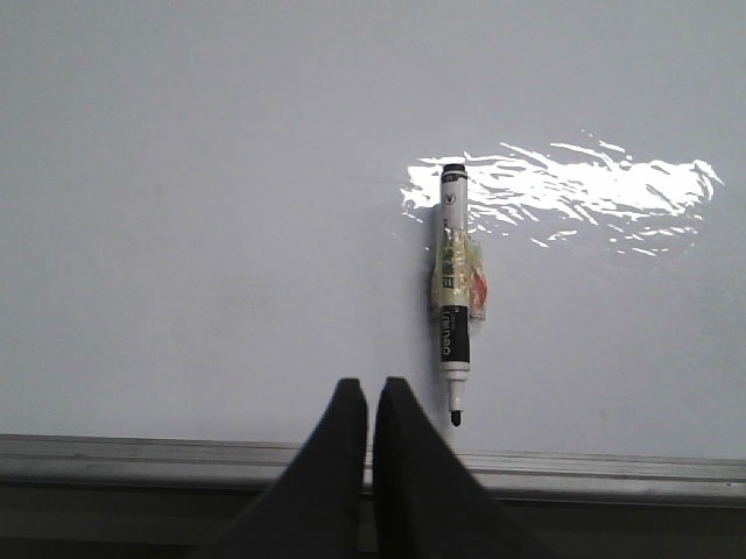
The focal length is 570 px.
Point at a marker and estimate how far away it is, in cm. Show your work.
Position in the image: (455, 197)
Edge pixels: (454, 164), (454, 424)
Size in pixels = 424 - 164 = 260 px
Physical size ≈ 13.5 cm
Distance = focal length · physical size / size in pixels = 570 · 13.5 / 260 = 29.6 cm
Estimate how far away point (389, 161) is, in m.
0.345
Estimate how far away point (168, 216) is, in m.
0.325
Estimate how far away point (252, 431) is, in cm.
28.5
